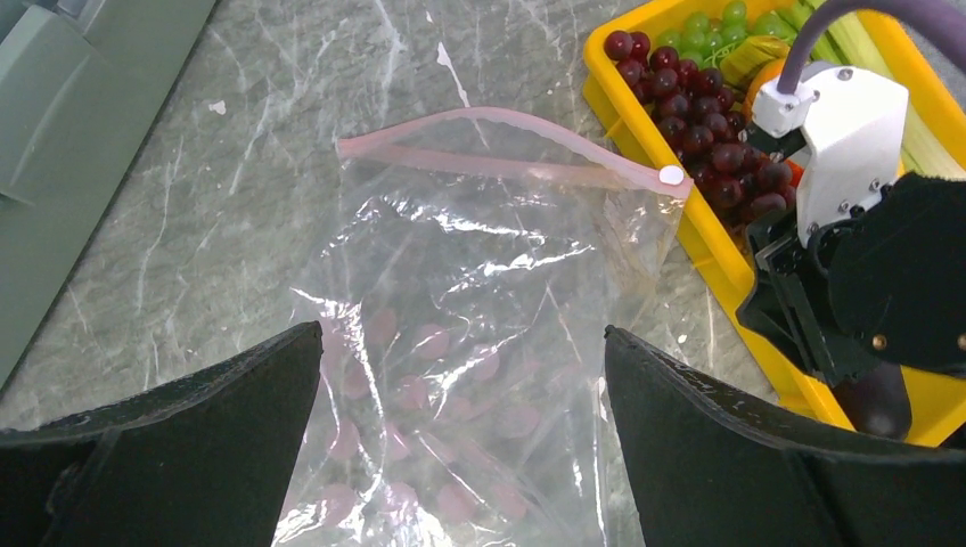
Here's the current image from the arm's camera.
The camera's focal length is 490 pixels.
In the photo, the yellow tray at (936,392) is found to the right of the gripper.
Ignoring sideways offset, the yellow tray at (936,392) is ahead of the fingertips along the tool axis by 83 millimetres.
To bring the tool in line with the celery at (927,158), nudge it right.
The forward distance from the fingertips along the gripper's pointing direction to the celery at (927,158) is 242 millimetres.
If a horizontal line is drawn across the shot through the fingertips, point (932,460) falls below it.
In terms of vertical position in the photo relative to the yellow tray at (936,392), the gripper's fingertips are further up.
